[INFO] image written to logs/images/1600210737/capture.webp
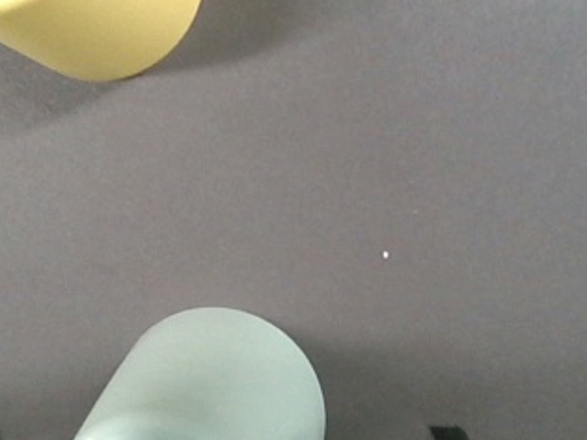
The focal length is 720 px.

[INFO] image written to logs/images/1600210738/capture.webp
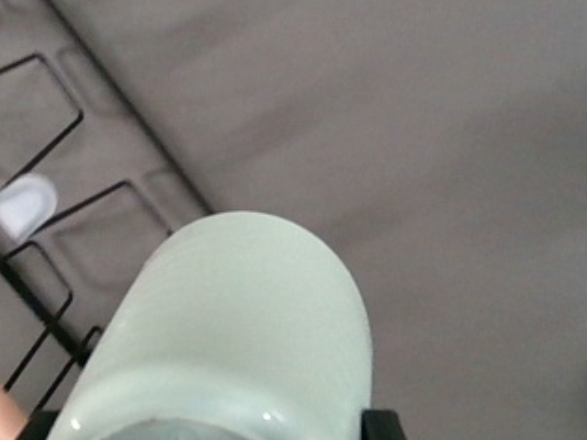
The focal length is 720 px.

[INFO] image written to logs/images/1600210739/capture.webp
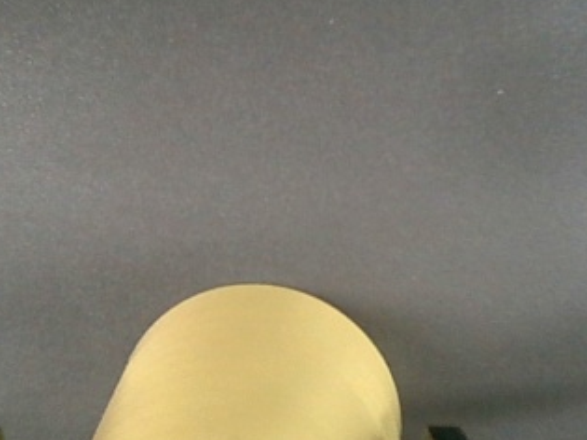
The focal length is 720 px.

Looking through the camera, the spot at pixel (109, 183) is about 184 millimeters away.
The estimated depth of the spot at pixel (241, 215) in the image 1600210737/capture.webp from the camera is 250 millimeters.
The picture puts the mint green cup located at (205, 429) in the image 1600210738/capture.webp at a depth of 115 millimeters.
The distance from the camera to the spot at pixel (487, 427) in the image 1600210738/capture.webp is 486 millimeters.
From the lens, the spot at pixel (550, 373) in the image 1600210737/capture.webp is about 248 millimeters away.
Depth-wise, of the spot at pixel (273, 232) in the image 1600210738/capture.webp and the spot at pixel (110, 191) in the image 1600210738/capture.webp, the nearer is the spot at pixel (273, 232) in the image 1600210738/capture.webp.
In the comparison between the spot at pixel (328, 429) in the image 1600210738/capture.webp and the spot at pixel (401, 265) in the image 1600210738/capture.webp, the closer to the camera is the spot at pixel (328, 429) in the image 1600210738/capture.webp.
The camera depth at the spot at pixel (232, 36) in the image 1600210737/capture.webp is 244 millimeters.
